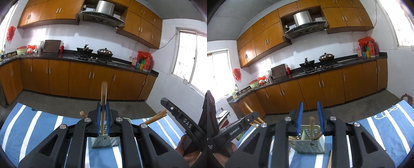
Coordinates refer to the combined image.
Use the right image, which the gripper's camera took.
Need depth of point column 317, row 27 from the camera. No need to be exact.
1.30m
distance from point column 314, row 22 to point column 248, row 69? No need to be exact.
2.31m
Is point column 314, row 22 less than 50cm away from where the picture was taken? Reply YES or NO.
NO
